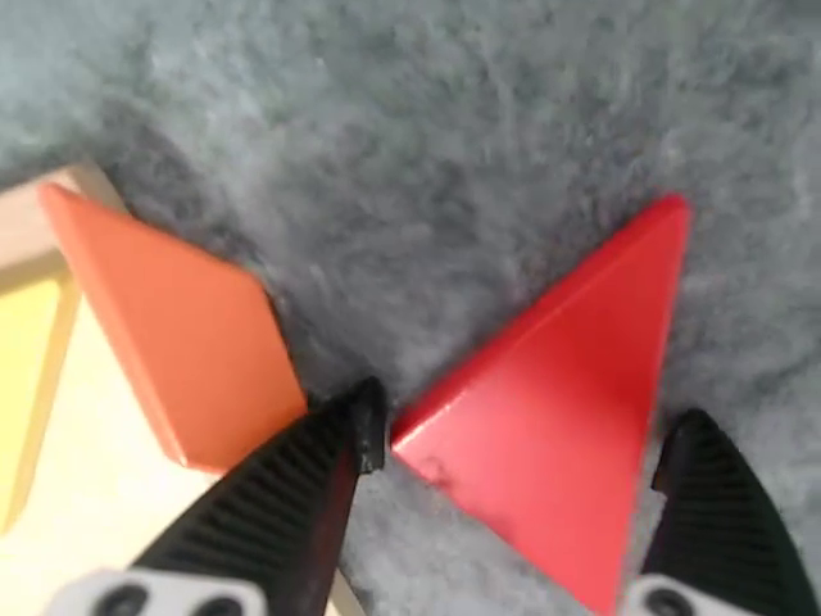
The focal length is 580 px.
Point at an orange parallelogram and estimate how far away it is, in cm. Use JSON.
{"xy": [173, 340], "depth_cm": 9.6}
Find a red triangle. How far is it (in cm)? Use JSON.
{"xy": [552, 424], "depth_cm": 11.6}
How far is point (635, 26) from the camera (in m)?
0.089
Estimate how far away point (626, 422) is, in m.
0.115
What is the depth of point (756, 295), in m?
0.108
